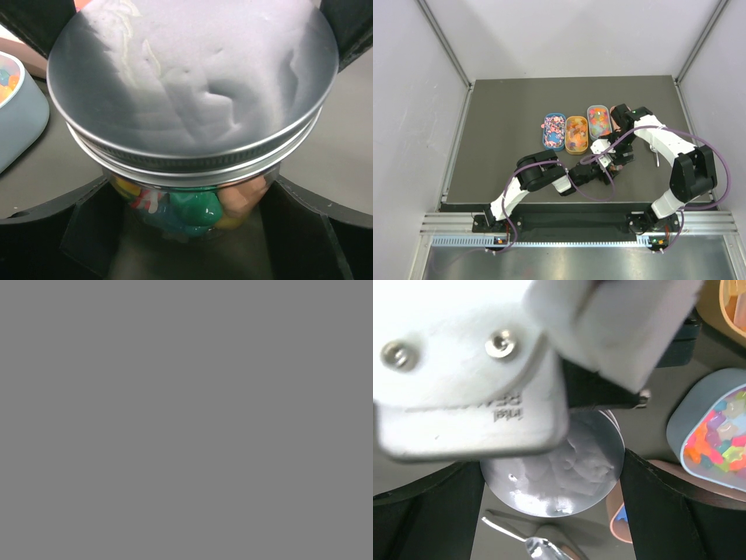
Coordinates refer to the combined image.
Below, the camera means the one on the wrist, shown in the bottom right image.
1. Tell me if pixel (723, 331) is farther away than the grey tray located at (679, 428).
no
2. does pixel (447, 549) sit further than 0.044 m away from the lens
yes
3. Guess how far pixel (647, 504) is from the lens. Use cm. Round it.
~10 cm
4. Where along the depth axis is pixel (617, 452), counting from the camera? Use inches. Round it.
~5 in
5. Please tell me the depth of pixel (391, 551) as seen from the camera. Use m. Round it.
~0.06 m
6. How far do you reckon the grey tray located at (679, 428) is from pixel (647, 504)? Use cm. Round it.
~13 cm
